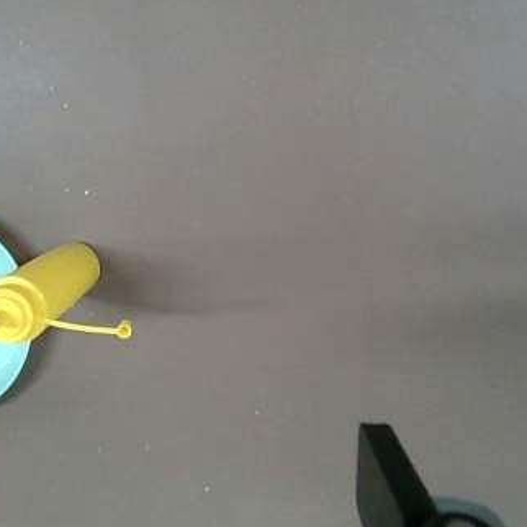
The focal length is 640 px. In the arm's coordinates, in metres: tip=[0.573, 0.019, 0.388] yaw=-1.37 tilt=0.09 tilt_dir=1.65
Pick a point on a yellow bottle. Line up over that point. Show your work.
Yellow bottle: at (28, 301)
Going straight down, the gripper lands at: (243, 229)
Offset right in the image ~ -0.137 m
Offset up in the image ~ -0.028 m
Image right, in the arm's axes = (cos(yaw), sin(yaw)) = (cos(-1.37), sin(-1.37)) = (0.199, -0.980)
Image up, in the arm's axes = (-sin(yaw), cos(yaw)) = (0.980, 0.199)
Move = offset right * image right + offset up * image up = -0.137 * (0.199, -0.980) + (-0.028) * (0.980, 0.199) = (-0.055, 0.129) m
Target = tip + move = (0.573, 0.019) + (-0.055, 0.129) = (0.518, 0.148) m
Distance to move = sqrt((-0.055)**2 + 0.129**2) = 0.140 m
Lined up before moving (within 0.02 m)? 0.140 >= 0.02, so no
